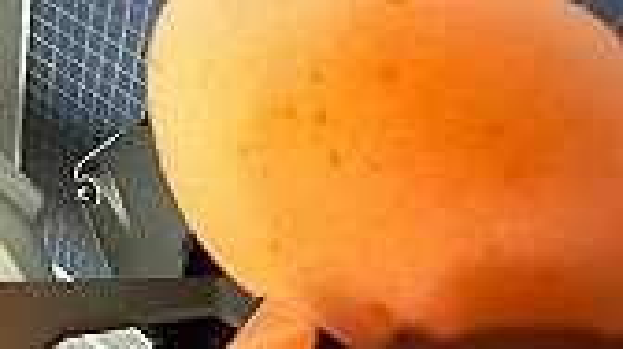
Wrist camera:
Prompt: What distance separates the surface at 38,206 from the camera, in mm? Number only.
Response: 741

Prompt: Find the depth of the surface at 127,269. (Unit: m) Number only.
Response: 0.564

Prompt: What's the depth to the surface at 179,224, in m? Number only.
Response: 0.488

